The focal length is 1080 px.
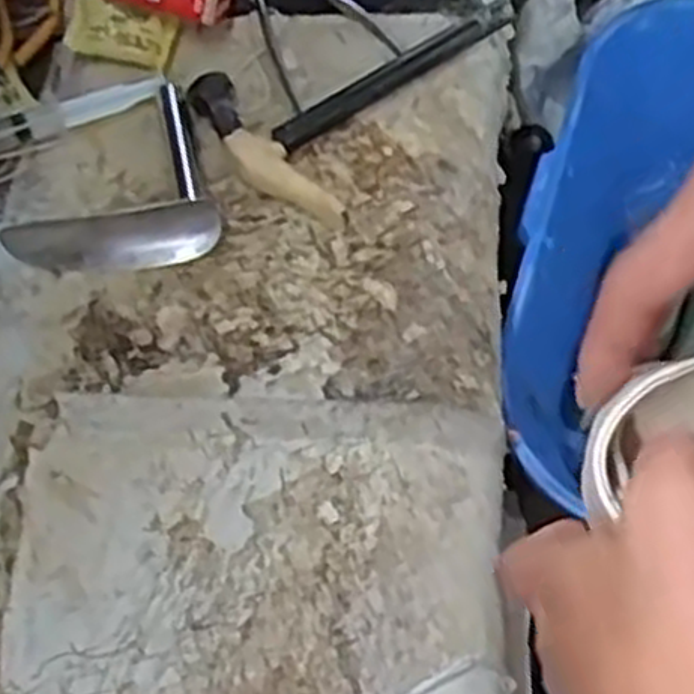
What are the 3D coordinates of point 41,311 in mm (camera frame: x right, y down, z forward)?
(-197, -22, 705)

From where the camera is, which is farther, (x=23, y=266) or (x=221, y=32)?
(x=221, y=32)

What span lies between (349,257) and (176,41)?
0.21 metres

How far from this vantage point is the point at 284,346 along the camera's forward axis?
69.0 centimetres

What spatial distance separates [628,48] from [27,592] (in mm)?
669

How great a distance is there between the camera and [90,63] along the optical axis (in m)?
0.78

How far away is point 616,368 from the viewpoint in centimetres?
34.6

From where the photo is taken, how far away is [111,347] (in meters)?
0.69

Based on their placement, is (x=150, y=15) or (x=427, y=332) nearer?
(x=427, y=332)

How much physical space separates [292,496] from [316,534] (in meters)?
0.03

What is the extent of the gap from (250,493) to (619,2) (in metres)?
0.60

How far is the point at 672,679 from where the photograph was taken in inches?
9.90

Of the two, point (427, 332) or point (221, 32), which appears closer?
point (427, 332)

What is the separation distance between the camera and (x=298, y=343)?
0.69m

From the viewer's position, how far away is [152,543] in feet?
2.07

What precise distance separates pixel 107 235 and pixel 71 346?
0.244 ft

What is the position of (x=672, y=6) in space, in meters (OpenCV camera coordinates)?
(0.284, -0.296, 0.947)

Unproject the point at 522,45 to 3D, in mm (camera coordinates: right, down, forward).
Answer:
(146, -250, 904)

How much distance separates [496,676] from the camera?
59.2 cm

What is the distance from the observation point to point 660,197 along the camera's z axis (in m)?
1.02

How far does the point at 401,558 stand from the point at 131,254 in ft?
0.87
